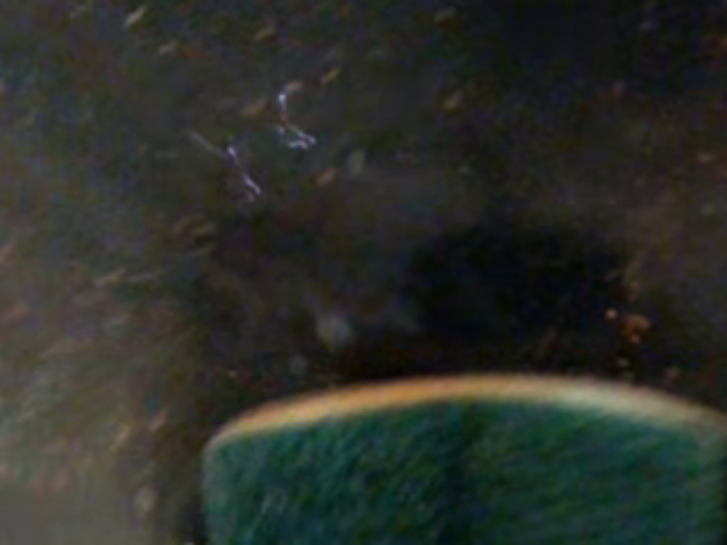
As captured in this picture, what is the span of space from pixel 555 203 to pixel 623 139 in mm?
12

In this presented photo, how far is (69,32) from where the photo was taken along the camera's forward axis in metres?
0.108

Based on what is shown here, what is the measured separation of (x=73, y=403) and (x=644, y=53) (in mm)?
90

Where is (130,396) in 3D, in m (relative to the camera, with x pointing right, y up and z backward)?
(-0.032, -0.017, -0.104)

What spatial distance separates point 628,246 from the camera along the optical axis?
9.2 cm

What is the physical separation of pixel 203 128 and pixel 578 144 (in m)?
0.050

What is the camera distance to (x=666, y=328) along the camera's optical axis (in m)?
0.091

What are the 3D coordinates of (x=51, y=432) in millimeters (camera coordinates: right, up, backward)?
(-43, -23, -106)

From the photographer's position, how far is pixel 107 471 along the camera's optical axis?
104 millimetres

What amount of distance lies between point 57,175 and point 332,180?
0.039m

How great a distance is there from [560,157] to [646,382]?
0.031 meters

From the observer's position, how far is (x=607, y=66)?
0.307 ft

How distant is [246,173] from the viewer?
10.2 cm

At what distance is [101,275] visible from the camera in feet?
0.347

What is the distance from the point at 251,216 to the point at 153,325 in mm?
20

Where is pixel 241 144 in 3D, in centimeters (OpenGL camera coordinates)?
(-1.6, 1.7, -10.3)

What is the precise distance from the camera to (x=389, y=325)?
98mm

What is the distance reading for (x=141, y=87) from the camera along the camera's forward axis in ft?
0.348
